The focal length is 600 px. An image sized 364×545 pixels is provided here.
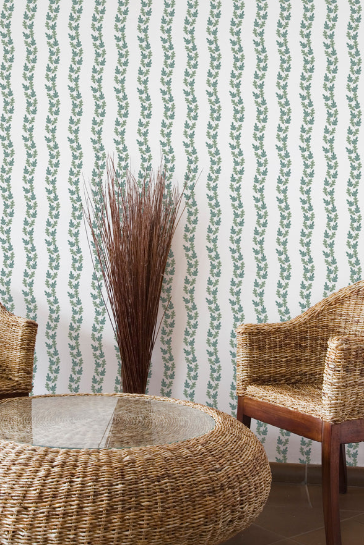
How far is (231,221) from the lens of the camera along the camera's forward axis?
281 centimetres

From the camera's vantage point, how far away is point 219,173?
282 cm

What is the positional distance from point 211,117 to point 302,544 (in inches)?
73.2

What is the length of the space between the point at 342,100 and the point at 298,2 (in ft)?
1.67

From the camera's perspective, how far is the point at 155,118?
9.41ft

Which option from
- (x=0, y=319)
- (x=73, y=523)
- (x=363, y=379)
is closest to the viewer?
(x=73, y=523)

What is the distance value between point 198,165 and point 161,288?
2.00ft

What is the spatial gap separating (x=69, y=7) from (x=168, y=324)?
1.62 meters

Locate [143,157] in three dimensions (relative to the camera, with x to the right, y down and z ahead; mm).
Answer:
(-185, -553, 2880)

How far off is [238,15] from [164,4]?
0.36 meters

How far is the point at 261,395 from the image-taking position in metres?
2.23

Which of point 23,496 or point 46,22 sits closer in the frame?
point 23,496

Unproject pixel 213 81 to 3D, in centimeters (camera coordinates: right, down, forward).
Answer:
(15, -90, 283)

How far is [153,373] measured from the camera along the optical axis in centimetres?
286

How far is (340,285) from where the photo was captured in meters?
2.73

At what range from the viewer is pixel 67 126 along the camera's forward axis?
2.94 m

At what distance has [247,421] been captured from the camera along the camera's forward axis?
2.36 m

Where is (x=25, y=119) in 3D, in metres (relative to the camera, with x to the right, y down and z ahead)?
(-0.77, -0.75, 2.98)

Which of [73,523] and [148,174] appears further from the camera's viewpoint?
[148,174]

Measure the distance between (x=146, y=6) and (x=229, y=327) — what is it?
1.59 metres

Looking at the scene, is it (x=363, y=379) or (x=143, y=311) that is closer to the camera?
(x=363, y=379)

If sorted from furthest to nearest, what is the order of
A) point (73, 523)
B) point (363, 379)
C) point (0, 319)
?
point (0, 319), point (363, 379), point (73, 523)

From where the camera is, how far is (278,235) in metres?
2.77
